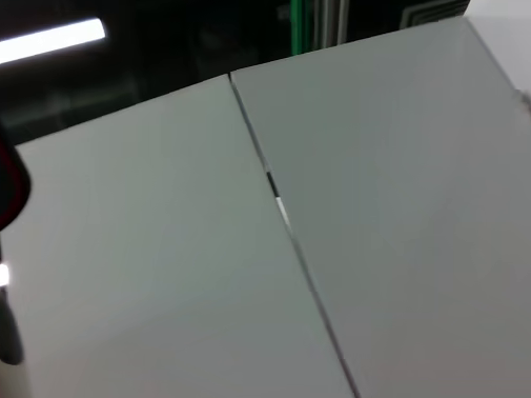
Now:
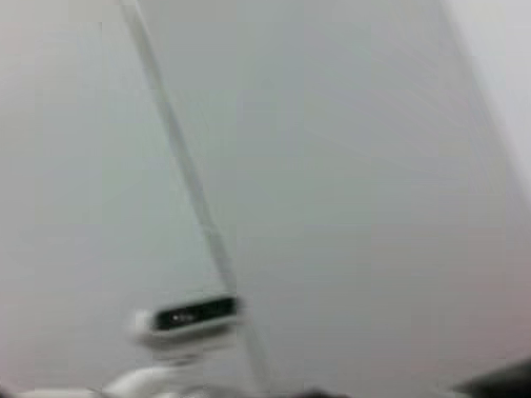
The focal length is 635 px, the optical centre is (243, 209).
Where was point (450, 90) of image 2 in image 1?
out of view
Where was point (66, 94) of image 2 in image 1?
[241, 301]
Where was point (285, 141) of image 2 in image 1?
[461, 346]
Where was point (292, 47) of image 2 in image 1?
[457, 252]
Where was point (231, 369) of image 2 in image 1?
out of view
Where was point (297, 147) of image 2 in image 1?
[474, 353]
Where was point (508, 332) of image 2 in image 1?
out of view
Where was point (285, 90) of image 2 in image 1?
[454, 293]
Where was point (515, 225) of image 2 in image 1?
out of view
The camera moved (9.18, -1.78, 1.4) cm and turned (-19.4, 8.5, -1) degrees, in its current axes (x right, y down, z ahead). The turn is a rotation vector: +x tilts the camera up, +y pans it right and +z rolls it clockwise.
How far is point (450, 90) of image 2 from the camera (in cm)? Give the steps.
Match in image 1: out of view, so can't triangulate
Depth ~ 87.4 cm
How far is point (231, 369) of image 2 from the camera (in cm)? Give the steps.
Match in image 1: out of view, so can't triangulate
Depth ~ 74.9 cm
